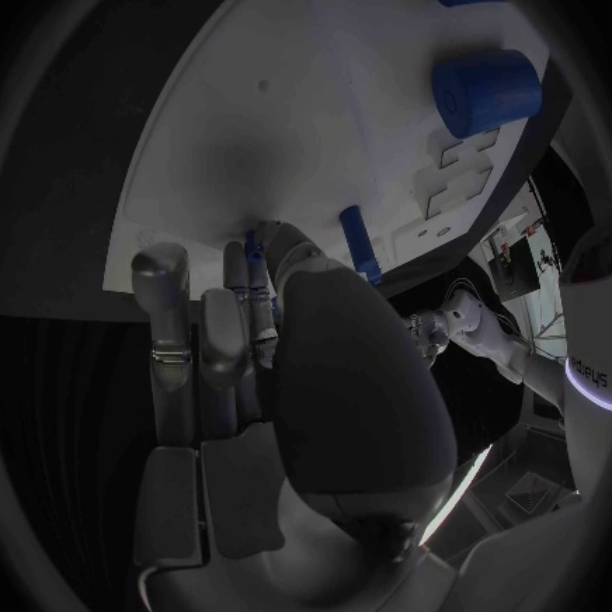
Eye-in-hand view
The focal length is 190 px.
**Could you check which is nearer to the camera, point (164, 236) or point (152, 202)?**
Of point (164, 236) and point (152, 202), the shallower in depth is point (152, 202).

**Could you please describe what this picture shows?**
A dim, wide-angle wrist view shows a large grey robot hand reaching over a white table with blue cylindrical pieces on it, while another robotic arm and part of a white robot body appear on the right.

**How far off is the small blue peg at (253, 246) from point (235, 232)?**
distance from point (235, 232) to the small blue peg at (253, 246) is roughly 1.5 cm

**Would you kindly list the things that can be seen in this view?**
In view are a grey robot hand, blue cylindrical pieces, a white table with cutouts and holes, and another robotic arm and hand.

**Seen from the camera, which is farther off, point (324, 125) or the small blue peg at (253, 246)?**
Between the small blue peg at (253, 246) and point (324, 125), the one that lies farther from the camera is the small blue peg at (253, 246).

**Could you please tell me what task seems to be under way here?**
A robot hand seems to be handling small blue pieces on a white tabletop.

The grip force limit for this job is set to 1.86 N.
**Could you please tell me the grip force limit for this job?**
The grip force limit is 1.86 N.

